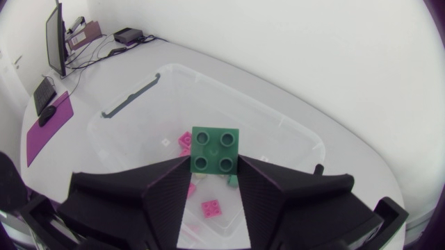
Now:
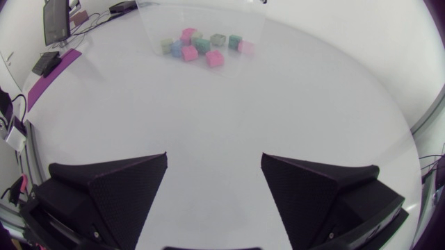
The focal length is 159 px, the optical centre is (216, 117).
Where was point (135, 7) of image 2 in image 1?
[141, 41]
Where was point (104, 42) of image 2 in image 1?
[95, 108]
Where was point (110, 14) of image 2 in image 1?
[114, 45]
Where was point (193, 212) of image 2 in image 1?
out of view
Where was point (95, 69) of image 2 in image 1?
[84, 163]
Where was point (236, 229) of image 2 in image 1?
out of view
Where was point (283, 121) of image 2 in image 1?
out of view
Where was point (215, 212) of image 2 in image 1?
out of view
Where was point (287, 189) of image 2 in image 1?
on the gripper
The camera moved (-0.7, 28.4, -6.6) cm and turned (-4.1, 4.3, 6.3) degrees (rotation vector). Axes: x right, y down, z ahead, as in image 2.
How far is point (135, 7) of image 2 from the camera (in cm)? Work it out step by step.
In image 1: (141, 41)
Lens distortion: too large to triangulate
Estimated depth ≈ 73.4 cm
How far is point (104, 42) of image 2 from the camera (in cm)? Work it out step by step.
In image 1: (95, 108)
Lens distortion: too large to triangulate
Estimated depth ≈ 46.0 cm
